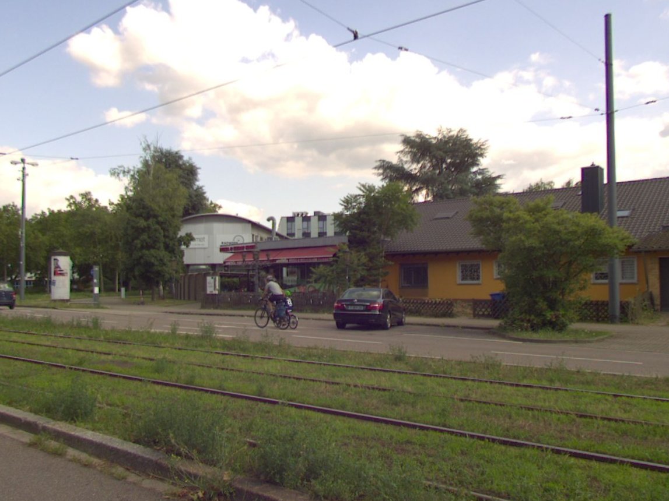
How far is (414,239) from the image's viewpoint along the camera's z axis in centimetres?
3658

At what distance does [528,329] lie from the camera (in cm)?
1871

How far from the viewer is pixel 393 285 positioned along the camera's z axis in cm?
3647

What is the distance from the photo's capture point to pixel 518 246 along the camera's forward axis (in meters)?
17.8

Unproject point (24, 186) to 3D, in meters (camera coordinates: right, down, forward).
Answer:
(-23.61, -4.73, 43.12)

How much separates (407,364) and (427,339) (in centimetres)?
681

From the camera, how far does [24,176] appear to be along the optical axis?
43.1m

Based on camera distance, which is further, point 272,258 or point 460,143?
point 460,143

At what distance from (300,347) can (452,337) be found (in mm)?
5876

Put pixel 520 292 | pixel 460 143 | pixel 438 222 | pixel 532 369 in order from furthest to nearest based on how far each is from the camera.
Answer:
pixel 460 143, pixel 438 222, pixel 520 292, pixel 532 369

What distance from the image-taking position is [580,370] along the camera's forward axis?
33.5 feet

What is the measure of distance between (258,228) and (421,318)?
4923 cm

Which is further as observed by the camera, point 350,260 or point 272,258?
point 272,258

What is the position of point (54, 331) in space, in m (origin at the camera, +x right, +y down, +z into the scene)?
(-8.71, 2.45, 17.59)

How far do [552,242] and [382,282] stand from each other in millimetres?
19380

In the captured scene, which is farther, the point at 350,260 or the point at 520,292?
the point at 350,260

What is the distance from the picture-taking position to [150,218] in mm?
44177

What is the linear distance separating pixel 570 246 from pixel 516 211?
246cm

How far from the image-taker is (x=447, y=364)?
10.1 m

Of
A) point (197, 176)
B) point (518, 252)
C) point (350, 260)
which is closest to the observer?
point (518, 252)

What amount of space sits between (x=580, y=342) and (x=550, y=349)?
1889mm

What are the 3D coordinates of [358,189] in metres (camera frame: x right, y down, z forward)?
(1.43, -3.51, 34.33)

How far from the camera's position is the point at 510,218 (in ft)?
59.9
